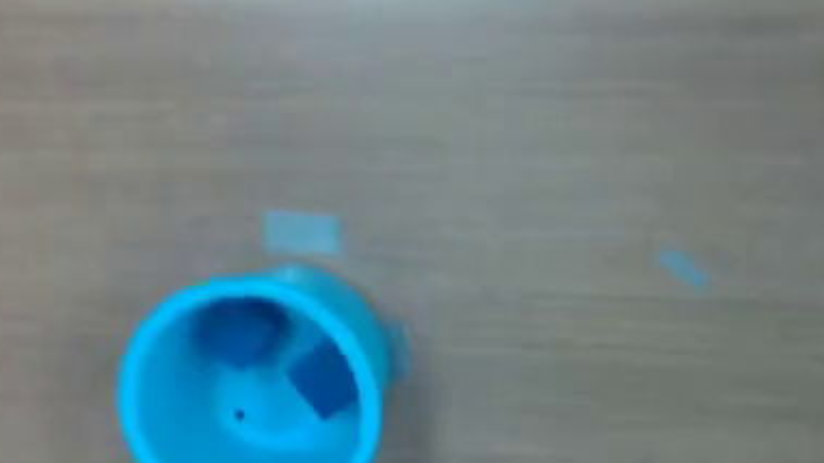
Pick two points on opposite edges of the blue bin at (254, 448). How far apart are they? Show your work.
Physical size ≈ 10.1 cm
Opposite edges: (120, 399), (383, 399)
Apparent size = 383 − 120 = 263 px
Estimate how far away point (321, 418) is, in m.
0.541
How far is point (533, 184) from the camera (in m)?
0.540
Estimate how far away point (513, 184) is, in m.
0.541
